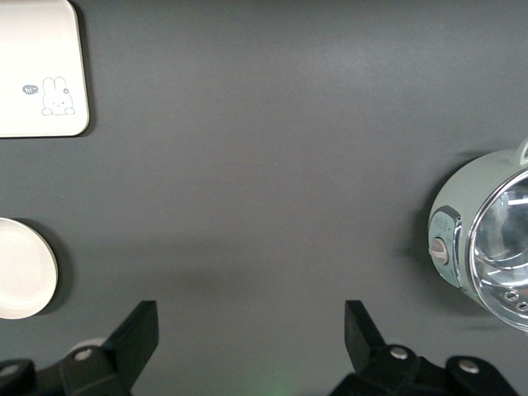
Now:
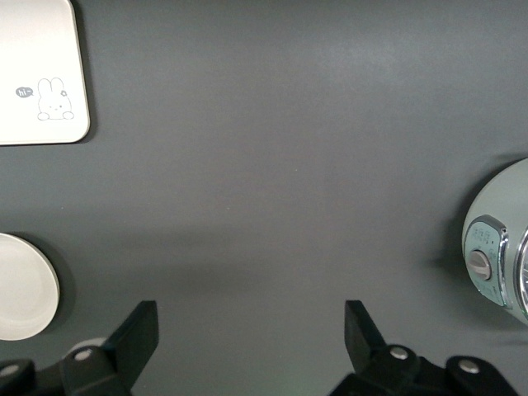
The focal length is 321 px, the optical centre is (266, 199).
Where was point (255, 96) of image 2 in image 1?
[239, 95]
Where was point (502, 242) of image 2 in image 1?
[456, 229]
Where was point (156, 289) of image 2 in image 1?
[147, 273]
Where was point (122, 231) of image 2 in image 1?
[117, 218]
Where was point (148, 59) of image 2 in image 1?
[143, 61]
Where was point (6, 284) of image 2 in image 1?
[8, 266]
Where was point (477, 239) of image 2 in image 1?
[437, 227]
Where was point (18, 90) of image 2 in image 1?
[24, 87]
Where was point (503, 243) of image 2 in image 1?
[457, 230]
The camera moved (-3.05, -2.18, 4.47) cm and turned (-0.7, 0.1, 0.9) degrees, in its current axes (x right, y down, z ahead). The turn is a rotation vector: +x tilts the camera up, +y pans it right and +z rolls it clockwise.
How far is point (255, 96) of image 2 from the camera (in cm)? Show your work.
In image 1: (239, 95)
Lens distortion: small
With the camera's turn undone = (239, 95) rotated by (0.7, -0.1, -0.9) degrees = (237, 91)
Disparity in x = 237 - 255 = -18 px
Pixels from centre = 237 - 266 = -29 px
Depth = (focal length * move right - pixels from centre * move ahead) / disparity = (321 * (-3.05) - (-29) * 4.47) / (-18) = (-979.05 - (-129.63)) / (-18) = -849.42 / (-18) = 47.2 cm
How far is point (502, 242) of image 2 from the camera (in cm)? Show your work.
In image 1: (456, 229)
Lens distortion: small
With the camera's turn undone = (456, 229) rotated by (0.7, -0.1, -0.9) degrees = (455, 222)
Disparity in x = 455 - 502 = -47 px
Pixels from centre = 455 - 266 = 189 px
Depth = (focal length * move right - pixels from centre * move ahead) / disparity = (321 * (-3.05) - 189 * 4.47) / (-47) = (-979.05 - 844.83) / (-47) = -1823.88 / (-47) = 38.8 cm
